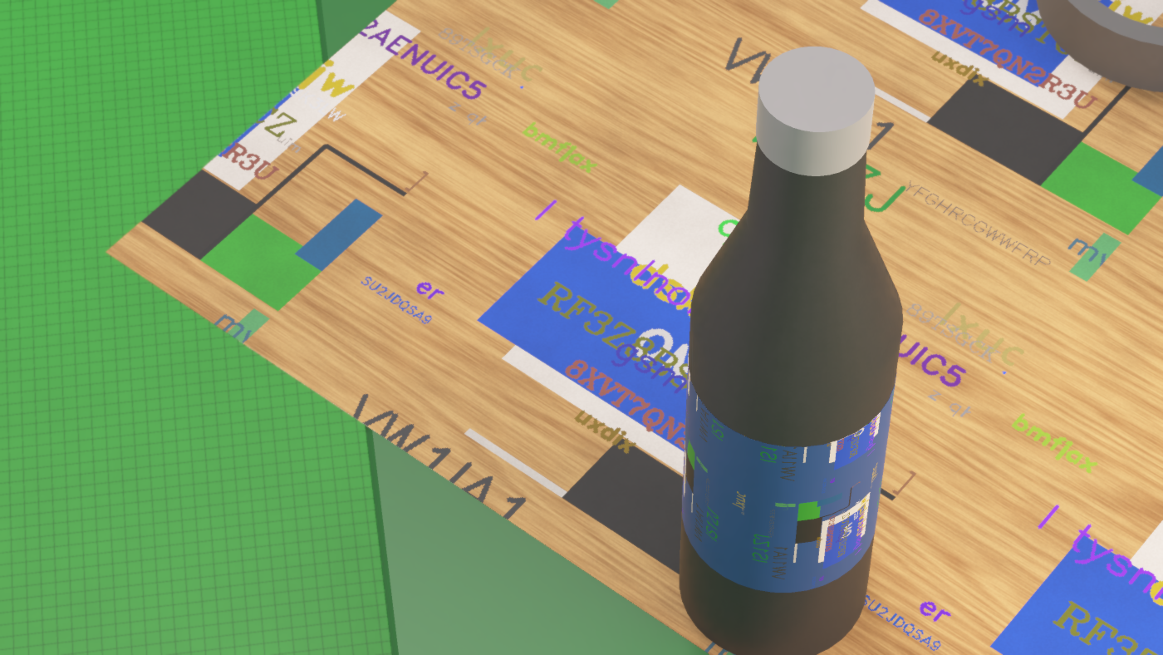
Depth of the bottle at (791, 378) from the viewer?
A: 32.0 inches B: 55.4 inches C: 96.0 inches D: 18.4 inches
A: 32.0 inches
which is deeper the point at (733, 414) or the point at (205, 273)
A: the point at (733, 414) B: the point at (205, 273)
B: the point at (205, 273)
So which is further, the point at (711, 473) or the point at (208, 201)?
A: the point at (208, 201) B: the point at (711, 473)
A: the point at (208, 201)
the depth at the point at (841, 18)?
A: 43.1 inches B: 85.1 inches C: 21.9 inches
A: 43.1 inches
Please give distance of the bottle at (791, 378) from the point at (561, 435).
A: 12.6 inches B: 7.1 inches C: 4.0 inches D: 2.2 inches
B: 7.1 inches
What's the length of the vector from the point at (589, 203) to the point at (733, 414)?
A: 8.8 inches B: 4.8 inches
A: 8.8 inches
